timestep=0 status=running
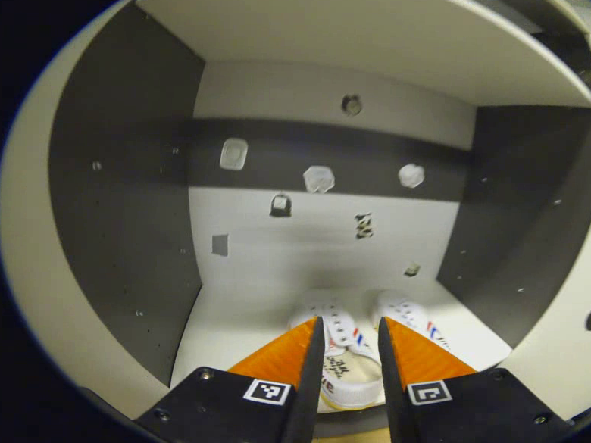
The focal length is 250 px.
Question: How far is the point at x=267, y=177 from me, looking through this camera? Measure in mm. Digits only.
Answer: 363

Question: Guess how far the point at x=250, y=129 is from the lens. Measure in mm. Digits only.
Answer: 331

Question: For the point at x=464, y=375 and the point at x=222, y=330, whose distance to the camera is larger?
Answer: point at x=222, y=330

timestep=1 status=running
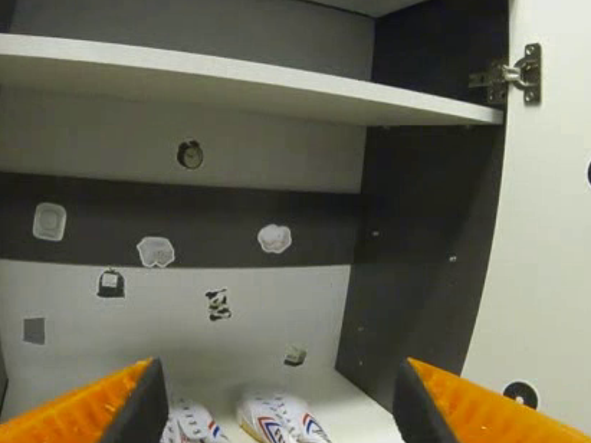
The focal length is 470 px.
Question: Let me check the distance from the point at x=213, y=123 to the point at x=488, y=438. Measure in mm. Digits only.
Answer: 512

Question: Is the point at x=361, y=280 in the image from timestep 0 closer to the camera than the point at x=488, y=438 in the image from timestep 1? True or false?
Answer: false

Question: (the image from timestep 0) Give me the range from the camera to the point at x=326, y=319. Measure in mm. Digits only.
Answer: 312

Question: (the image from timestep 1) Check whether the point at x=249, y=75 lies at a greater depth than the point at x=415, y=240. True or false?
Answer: false

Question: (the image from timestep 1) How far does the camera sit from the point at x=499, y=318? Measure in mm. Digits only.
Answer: 424

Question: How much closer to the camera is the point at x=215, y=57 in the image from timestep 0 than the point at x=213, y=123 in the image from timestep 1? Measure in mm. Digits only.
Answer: 278

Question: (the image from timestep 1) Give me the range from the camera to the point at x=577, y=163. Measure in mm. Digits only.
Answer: 341

